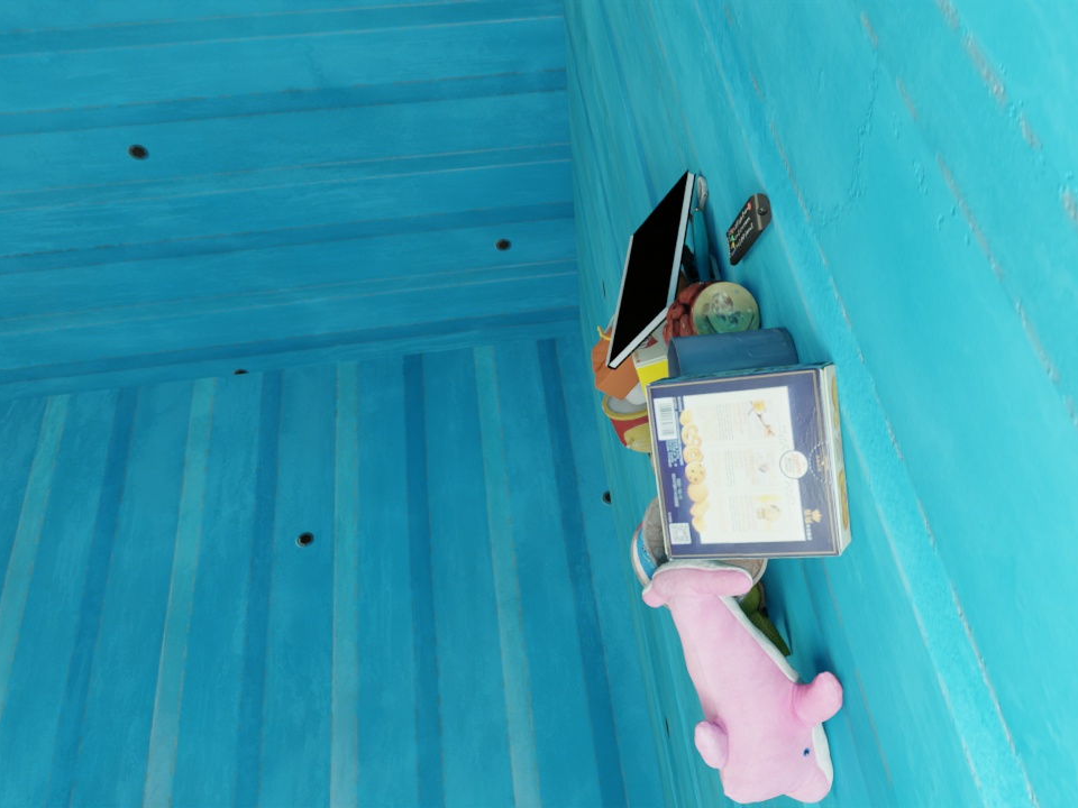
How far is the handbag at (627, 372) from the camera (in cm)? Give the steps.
Edges: (661, 309), (623, 399)
Real size: about 13.2 cm
Size in the image = sqrt((661 - 623)^2 + (399 - 309)^2) = 98 px
Focal length: about 1030 px
Distance = focal length * real size / size in the image = 1030 * 13.2 / 98 = 138.7 cm
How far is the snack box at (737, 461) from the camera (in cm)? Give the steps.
Edges: (654, 462), (844, 462)
Real size: about 14.7 cm
Size in the image = 844 - 654 = 190 px
Distance = focal length * real size / size in the image = 1030 * 14.7 / 190 = 79.7 cm
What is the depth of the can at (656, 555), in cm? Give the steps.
Edges: (641, 518), (758, 584)
Real size: about 13.3 cm
Size in the image = sqrt((758 - 641)^2 + (584 - 518)^2) = 134 px
Distance = focal length * real size / size in the image = 1030 * 13.3 / 134 = 102.2 cm
